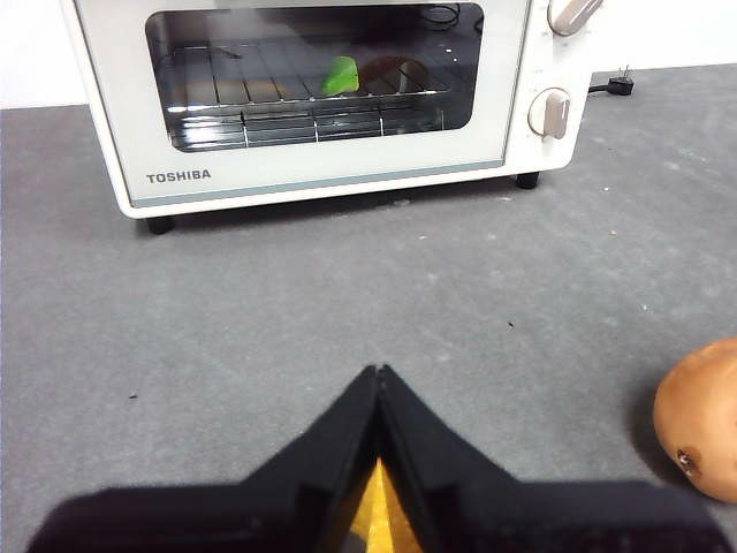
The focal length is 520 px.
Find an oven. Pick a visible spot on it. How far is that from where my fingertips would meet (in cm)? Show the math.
Where the fingertips would meet: at (381, 403), depth ≈ 12.3 cm
Oven: at (109, 127), depth ≈ 33.4 cm
Ahead = object depth - fingertip depth = 33.4 - 12.3 = 21.1 cm
Right of the fingertips ≈ -17.1 cm
Down from the fingertips ≈ -12.5 cm
Total distance = sqrt(ahead^2 + right^2 + down^2) = sqrt(21.1^2 + (-17.1)^2 + (-12.5)^2) = 29.9 cm
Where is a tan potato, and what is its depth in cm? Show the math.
Location: (705, 417)
Edges: (694, 350), (694, 487)
Apparent size = 487 - 350 = 137 px
Real size ≈ 6.0 cm
Distance from the camera = focal length * real size / apparent size = 520 * 6.0 / 137 = 22.8 cm
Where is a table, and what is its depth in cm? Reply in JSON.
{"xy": [288, 311], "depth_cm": 33.3}
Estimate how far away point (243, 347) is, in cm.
30.6
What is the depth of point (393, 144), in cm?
40.1
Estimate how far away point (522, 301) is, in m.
0.347
